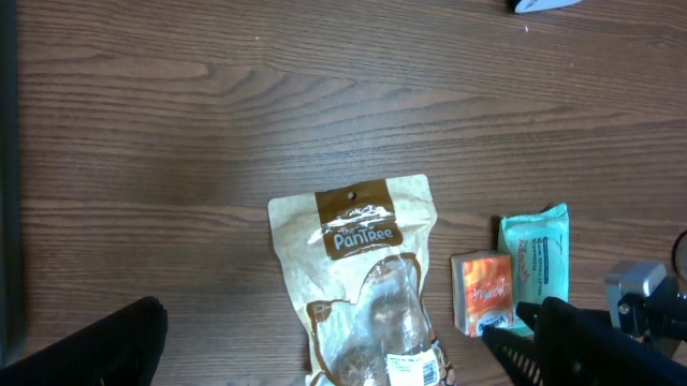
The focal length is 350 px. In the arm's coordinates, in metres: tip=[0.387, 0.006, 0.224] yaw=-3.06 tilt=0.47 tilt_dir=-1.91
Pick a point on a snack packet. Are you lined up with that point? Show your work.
Snack packet: at (349, 231)
Spot straight below the gripper: (293, 223)
Error right in the image ≈ 0.049 m
Error up in the image ≈ -0.006 m
Image right, in the arm's axes = (cos(yaw), sin(yaw)) = (cos(-3.06), sin(-3.06)) = (-0.997, -0.082)
Image up, in the arm's axes = (-sin(yaw), cos(yaw)) = (0.082, -0.997)
Move = error right × image right + error up × image up = 0.049 × (-0.997, -0.082) + (-0.006) × (0.082, -0.997) = (-0.049, 0.002) m
Goal = tip + move = (0.387, 0.006) + (-0.049, 0.002) = (0.338, 0.008) m
Length of the move = √((-0.049)² + 0.002²) = 0.049 m
Lined up (within 0.02 m)? 0.049 ≥ 0.02, so no
